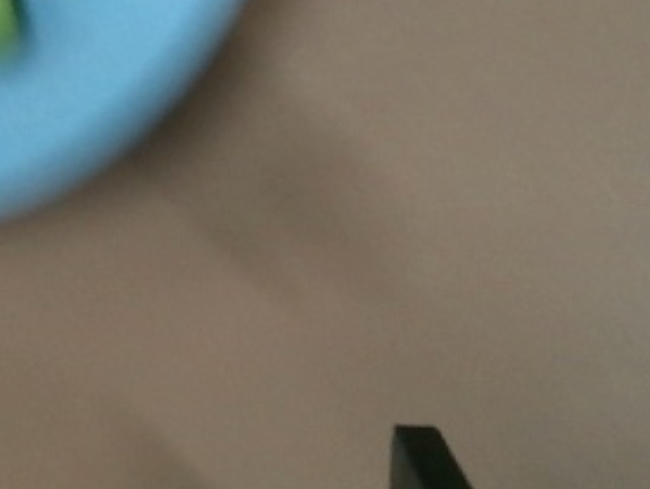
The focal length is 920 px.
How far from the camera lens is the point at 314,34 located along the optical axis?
8.37 inches

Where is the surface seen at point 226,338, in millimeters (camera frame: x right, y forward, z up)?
(-25, 229, -23)

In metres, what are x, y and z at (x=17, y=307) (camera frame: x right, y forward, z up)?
(-0.080, 0.234, -0.017)

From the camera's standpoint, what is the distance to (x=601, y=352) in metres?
0.221

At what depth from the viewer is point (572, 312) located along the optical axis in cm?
22.0

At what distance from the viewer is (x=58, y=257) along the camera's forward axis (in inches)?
9.05

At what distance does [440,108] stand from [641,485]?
9.5cm

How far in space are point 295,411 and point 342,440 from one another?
0.013 meters

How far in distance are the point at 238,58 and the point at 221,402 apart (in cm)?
8.5

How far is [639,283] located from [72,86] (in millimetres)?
135

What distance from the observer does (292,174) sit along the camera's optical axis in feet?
0.720

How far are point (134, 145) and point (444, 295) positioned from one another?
0.268 ft

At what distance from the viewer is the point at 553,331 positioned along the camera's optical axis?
0.725 ft

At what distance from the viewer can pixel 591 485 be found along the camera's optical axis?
227 millimetres

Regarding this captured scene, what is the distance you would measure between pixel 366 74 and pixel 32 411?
0.401 feet

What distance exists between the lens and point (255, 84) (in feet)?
0.709

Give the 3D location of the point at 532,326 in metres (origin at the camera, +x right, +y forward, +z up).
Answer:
(0.046, 0.221, -0.018)

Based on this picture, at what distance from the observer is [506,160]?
21.4 centimetres
